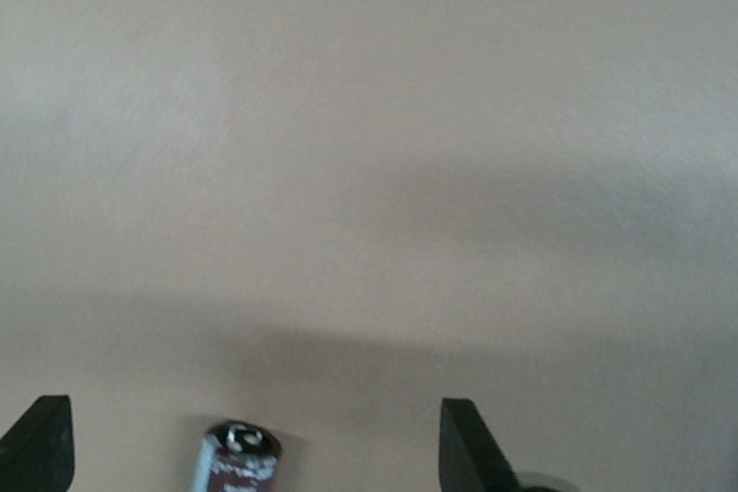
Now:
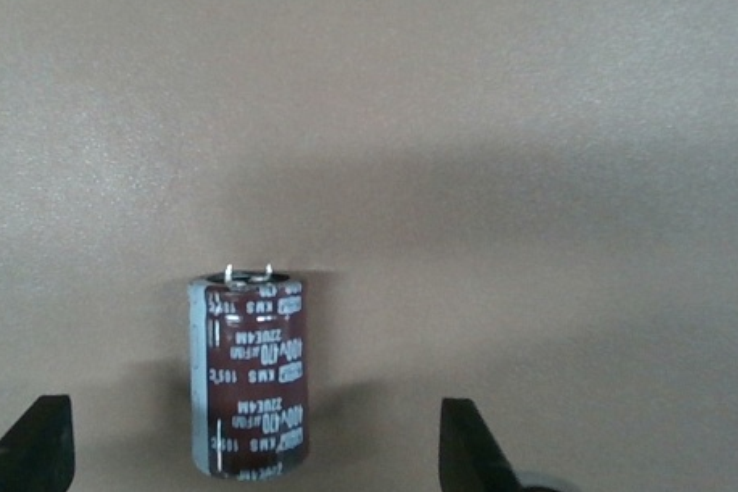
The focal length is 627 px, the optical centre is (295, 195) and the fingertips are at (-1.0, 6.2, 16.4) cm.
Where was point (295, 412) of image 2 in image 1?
out of view
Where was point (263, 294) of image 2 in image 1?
[248, 465]
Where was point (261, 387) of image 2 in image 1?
out of view
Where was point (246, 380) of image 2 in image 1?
out of view
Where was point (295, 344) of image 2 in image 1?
out of view
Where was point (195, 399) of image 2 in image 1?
out of view
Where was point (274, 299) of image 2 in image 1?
[255, 470]
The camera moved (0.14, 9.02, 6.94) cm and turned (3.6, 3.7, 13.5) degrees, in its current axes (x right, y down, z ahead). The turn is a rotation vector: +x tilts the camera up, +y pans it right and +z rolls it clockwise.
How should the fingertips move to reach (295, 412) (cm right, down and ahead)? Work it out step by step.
In image 1: out of view, so can't triangulate
Depth ≈ 15.1 cm
Right of the camera = (x − centre x) × depth / focal length = (295 − 295) × 15.1 / 627 = 0.0 cm
Down from the camera = (y − centre y) × depth / focal length = (412 − 195) × 15.1 / 627 = 5.2 cm
From the fingertips = (right, down, depth) − fingertips = (0.0, 5.2, 15.1) − (-1.0, 6.2, 16.4) = (1.0, -1.0, -1.3) cm
Would closing now pinch that exact spot? maybe
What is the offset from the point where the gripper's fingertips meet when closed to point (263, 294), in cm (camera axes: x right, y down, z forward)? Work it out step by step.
In image 1: (248, 465)
Lens distortion: small
Corrected for the turn = (248, 465) rotated by (-3.6, -3.7, -13.5) degrees = (277, 522)
Shift in y = 522 − 294 = 228 px
Pixels from centre = 522 − 195 = 327 px
Depth = (focal length × move down − pixels from centre × move ahead) / shift = (627 × 9.02 − 327 × 6.94) / 228 = (5655.54 − 2269.38) / 228 = 3386.16 / 228 = 14.9 cm
Right of the camera = (x − centre x) × depth / focal length = (263 − 295) × 14.9 / 627 = -0.8 cm
Down from the camera = (y − centre y) × depth / focal length = (294 − 195) × 14.9 / 627 = 2.4 cm
From the fingertips = (right, down, depth) − fingertips = (-0.8, 2.4, 14.9) − (-1.0, 6.2, 16.4) = (0.2, -3.8, -1.5) cm
Would closing now pinch that exact spot? no
